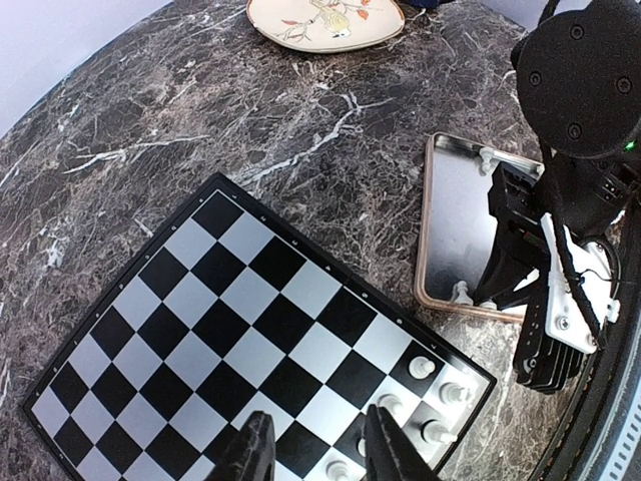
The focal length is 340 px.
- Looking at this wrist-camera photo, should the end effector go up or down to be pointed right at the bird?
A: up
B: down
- A: up
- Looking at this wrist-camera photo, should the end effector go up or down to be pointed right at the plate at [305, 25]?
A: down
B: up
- B: up
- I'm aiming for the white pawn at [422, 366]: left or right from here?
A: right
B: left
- A: right
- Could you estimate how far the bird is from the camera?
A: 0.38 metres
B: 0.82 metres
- A: 0.38 metres
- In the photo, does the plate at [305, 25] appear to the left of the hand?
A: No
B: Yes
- B: Yes
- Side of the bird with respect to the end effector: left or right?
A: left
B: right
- B: right
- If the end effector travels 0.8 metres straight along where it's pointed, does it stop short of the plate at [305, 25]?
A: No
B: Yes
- A: No
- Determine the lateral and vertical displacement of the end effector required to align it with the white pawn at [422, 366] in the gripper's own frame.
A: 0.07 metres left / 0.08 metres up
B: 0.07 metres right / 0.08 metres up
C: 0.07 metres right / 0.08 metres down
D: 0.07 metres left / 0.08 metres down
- C: 0.07 metres right / 0.08 metres down
